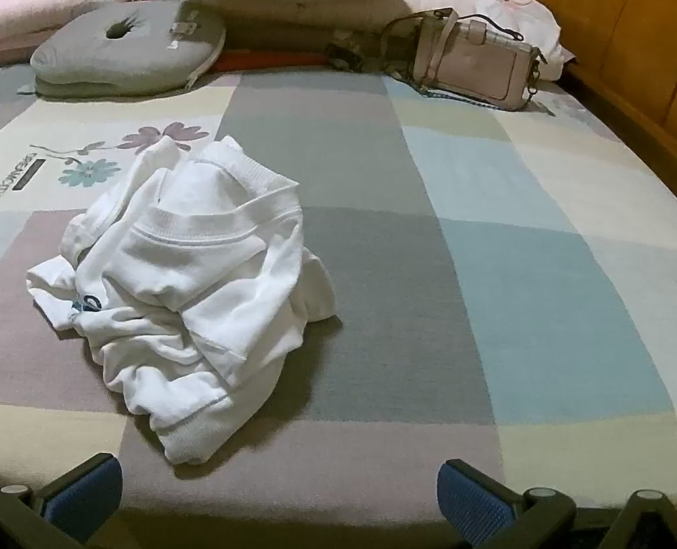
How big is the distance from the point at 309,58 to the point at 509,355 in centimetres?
70.3

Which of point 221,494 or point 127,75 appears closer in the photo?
point 221,494

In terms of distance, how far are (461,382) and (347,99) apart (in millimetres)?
529

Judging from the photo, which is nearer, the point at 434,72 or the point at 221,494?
the point at 221,494

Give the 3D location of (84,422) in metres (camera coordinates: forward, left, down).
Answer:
(0.271, 0.160, 0.091)

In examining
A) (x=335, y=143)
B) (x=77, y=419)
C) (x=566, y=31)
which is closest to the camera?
(x=77, y=419)

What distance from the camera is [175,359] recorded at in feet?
0.889

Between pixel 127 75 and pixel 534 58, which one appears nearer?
pixel 127 75

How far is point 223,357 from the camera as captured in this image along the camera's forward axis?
256mm

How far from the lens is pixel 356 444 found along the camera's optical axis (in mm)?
288

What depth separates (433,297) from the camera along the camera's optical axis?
39.8cm

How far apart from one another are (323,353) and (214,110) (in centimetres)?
45.8

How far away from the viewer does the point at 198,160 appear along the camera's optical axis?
29.7 cm

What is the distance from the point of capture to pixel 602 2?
91.4cm

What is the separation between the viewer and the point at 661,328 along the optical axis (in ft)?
1.338

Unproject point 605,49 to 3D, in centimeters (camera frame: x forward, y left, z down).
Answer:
(91.8, -61.3, -52.9)

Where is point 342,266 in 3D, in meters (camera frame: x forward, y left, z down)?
(0.413, -0.003, -0.006)

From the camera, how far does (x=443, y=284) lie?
0.411m

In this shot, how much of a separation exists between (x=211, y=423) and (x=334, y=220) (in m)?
0.254

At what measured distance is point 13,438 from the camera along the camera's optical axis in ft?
0.830

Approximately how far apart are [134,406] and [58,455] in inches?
2.46

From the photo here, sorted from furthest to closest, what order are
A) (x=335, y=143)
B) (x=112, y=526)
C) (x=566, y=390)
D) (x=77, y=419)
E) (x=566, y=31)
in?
(x=566, y=31)
(x=335, y=143)
(x=566, y=390)
(x=77, y=419)
(x=112, y=526)

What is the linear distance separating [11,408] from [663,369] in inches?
20.52
